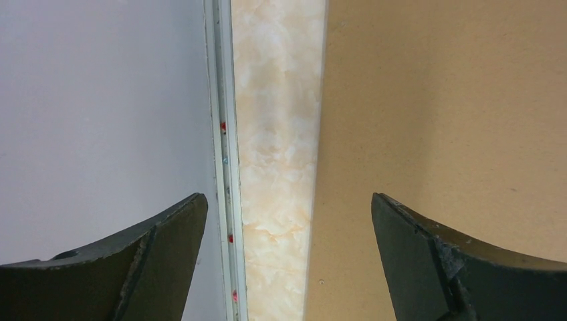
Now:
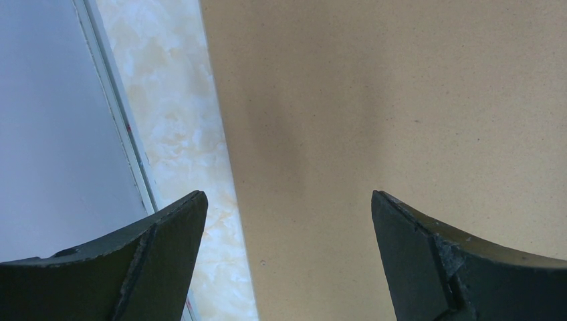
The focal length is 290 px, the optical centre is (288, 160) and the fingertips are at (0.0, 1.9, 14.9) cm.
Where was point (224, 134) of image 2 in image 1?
[317, 156]
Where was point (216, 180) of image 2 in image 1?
[297, 196]
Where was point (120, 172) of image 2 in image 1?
[206, 164]
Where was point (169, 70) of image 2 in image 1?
[280, 89]
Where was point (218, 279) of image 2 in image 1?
[274, 284]
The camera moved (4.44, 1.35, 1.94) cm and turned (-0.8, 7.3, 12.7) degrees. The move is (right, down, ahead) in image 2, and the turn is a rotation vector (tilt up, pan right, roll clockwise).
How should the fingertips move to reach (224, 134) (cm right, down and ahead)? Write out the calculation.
Match in image 1: (317, 156)
Lens distortion: small
Without the rotation = (317, 156) rotated by (0.8, -7.3, -12.7) degrees = (278, 150)
Parallax in x = 278 − 224 = 54 px
Pixels from centre = 278 − 288 = -10 px
Depth = (focal length × move right − pixels from centre × move ahead) ÷ parallax = (290 × 4.44 − (-10) × 1.94) ÷ 54 = (1287.6 − (-19.4)) ÷ 54 = 1307 ÷ 54 = 24.2 cm
Right of the camera = (x − centre x) × depth ÷ focal length = (224 − 288) × 24.2 ÷ 290 = -5.3 cm
Down from the camera = (y − centre y) × depth ÷ focal length = (134 − 160) × 24.2 ÷ 290 = -2.2 cm
Offset = (right, down, depth) − fingertips = (-5.3, -2.2, 24.2) − (0.0, 1.9, 14.9) = (-5.3, -4.1, 9.3) cm
Between the fingers? no
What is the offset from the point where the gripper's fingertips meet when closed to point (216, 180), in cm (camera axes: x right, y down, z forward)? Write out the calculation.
Match in image 1: (297, 196)
Lens distortion: small
Without the rotation = (297, 196) rotated by (0.8, -7.3, -12.7) degrees = (268, 193)
Parallax in x = 268 − 216 = 52 px
Pixels from centre = 268 − 288 = -20 px
Depth = (focal length × move right − pixels from centre × move ahead) ÷ parallax = (290 × 4.44 − (-20) × 1.94) ÷ 52 = (1287.6 − (-38.8)) ÷ 52 = 1326.4 ÷ 52 = 25.5 cm
Right of the camera = (x − centre x) × depth ÷ focal length = (216 − 288) × 25.5 ÷ 290 = -6.3 cm
Down from the camera = (y − centre y) × depth ÷ focal length = (180 − 160) × 25.5 ÷ 290 = 1.8 cm
Offset = (right, down, depth) − fingertips = (-6.3, 1.8, 25.5) − (0.0, 1.9, 14.9) = (-6.3, -0.1, 10.6) cm
Between the fingers? no
